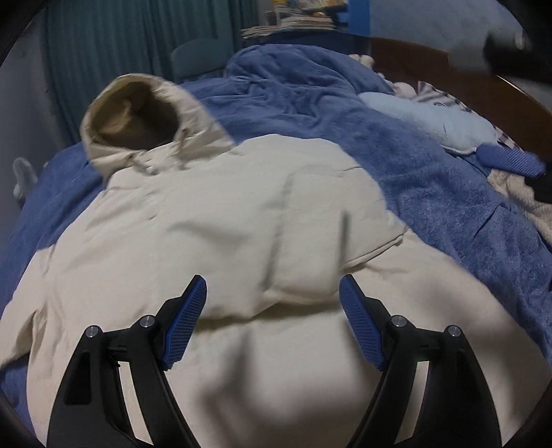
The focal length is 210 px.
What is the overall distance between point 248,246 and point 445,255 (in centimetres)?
20.0

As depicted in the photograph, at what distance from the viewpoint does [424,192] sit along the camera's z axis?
0.851 ft

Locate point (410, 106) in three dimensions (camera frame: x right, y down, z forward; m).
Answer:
(0.401, -0.350, 0.457)

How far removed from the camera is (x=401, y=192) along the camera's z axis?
0.28m

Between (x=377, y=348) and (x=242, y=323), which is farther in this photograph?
(x=242, y=323)

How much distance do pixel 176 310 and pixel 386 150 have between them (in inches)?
16.06

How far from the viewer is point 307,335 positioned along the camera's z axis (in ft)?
0.49

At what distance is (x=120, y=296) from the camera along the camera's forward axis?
0.19 meters

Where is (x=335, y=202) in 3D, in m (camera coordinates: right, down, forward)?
(0.068, -0.026, 0.228)

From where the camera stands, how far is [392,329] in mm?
65

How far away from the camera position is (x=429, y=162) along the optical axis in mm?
281

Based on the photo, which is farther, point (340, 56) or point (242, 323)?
point (340, 56)

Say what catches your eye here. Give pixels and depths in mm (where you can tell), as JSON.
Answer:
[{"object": "wooden headboard", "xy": [465, 79]}, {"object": "blue blanket", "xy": [431, 192], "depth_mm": 255}, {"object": "cream hooded jacket", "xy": [241, 224], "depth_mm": 178}]

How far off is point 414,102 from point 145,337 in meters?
0.79

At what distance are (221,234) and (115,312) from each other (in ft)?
0.53

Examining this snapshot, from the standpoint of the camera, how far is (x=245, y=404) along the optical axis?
0.363ft

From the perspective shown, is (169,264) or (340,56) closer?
(169,264)

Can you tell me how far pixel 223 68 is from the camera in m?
1.06
